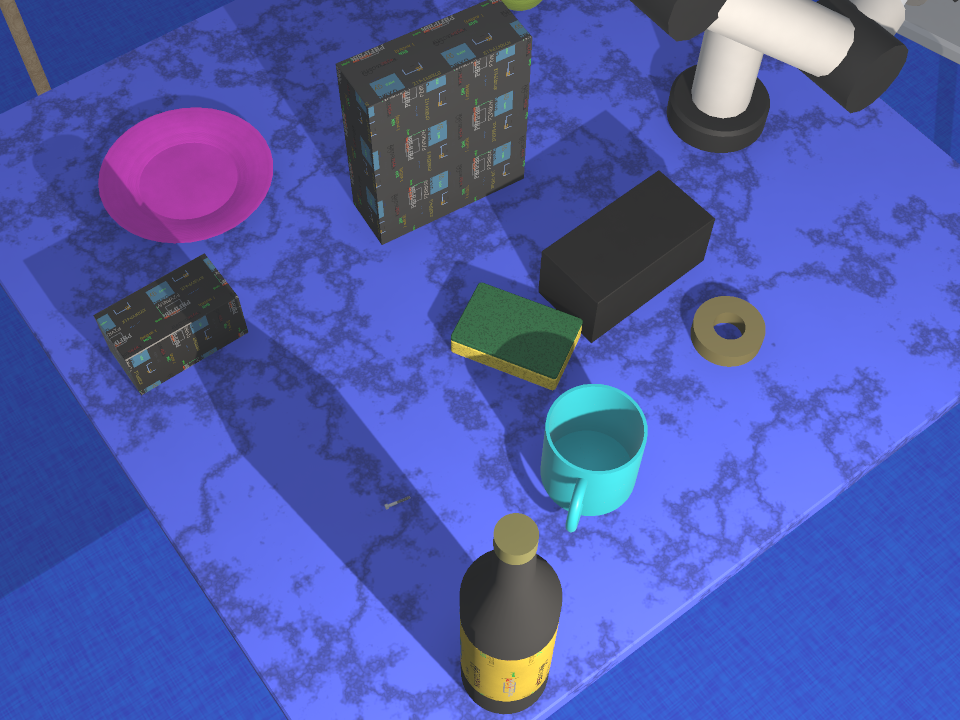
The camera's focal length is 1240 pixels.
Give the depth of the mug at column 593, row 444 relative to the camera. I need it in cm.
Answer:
118.1
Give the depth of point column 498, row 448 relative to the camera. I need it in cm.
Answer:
118.3
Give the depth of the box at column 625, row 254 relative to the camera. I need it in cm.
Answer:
121.0
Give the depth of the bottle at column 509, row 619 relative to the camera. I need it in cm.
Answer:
87.8
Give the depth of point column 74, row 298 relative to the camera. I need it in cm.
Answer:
126.6
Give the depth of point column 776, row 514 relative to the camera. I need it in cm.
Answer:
115.0
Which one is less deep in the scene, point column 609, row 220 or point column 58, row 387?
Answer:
point column 609, row 220
